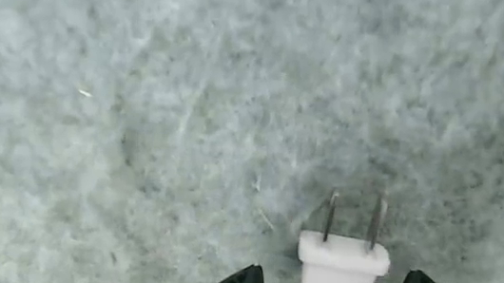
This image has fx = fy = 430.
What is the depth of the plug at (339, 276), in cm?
12.9
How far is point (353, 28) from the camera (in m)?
0.106
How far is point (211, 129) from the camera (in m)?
0.116
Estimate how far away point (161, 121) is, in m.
0.115
